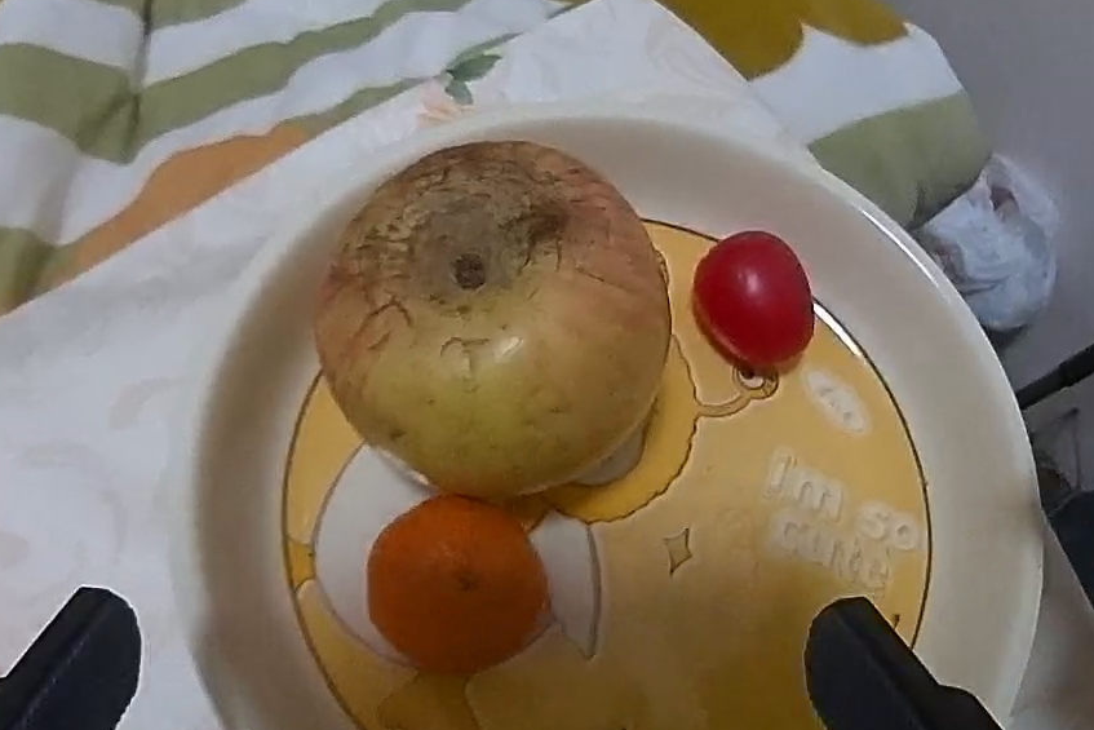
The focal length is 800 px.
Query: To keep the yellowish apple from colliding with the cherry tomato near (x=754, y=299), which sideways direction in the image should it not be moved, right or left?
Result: Right
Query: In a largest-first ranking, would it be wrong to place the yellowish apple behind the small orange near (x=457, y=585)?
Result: Yes
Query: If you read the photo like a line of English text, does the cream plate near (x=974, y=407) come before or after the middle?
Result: After
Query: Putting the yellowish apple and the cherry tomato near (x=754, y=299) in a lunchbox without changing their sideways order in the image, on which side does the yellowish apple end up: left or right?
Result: Left
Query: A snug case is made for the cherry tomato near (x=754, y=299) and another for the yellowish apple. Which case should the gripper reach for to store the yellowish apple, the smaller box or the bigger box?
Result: The bigger box
